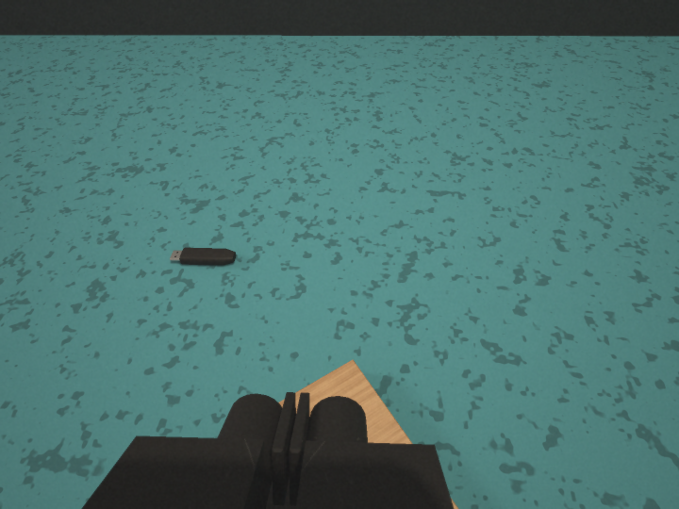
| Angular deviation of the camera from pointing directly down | 43° |
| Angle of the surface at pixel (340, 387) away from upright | 90° |
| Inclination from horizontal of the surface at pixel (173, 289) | 0° |
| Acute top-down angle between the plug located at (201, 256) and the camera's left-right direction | 3° |
